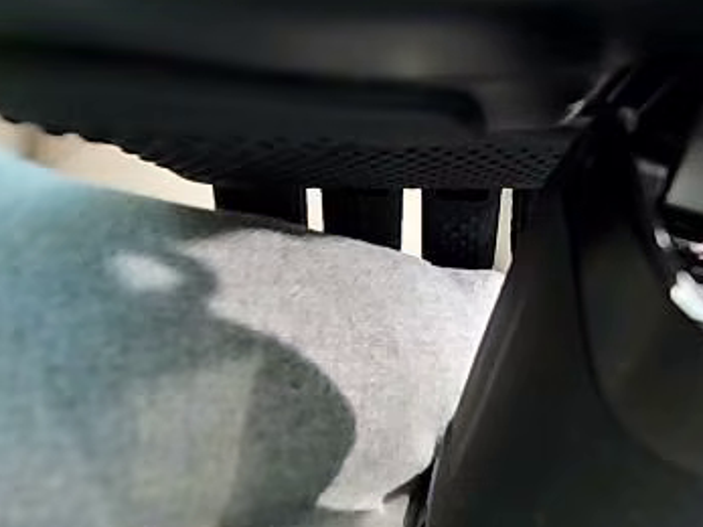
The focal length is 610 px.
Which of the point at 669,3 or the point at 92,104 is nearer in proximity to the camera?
the point at 669,3

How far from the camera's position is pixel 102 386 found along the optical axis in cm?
9.6

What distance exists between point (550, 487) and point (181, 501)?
5.1 cm

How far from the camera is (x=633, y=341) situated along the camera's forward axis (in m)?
0.053

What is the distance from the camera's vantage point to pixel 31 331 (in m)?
0.104

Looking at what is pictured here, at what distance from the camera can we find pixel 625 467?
0.058m

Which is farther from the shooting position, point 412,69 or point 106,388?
point 106,388

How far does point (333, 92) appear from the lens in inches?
2.45

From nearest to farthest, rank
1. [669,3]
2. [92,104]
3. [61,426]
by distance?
1. [669,3]
2. [92,104]
3. [61,426]

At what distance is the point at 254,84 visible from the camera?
0.063 meters

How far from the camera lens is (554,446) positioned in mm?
65

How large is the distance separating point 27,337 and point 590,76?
0.091 m

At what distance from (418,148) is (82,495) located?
0.063 meters

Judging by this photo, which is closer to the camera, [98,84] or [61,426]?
[98,84]

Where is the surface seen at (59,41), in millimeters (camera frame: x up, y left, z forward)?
(21, 27, 61)

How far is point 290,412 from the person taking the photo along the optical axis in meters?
0.098

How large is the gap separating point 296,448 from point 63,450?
0.031 metres

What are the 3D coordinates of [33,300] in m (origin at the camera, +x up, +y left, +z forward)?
(-0.006, 0.051, 0.108)

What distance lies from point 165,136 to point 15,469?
0.048 meters

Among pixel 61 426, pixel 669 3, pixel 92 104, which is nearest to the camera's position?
pixel 669 3

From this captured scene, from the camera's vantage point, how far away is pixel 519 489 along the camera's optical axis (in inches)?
2.75

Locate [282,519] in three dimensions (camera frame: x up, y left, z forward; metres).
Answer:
(-0.038, 0.010, 0.094)
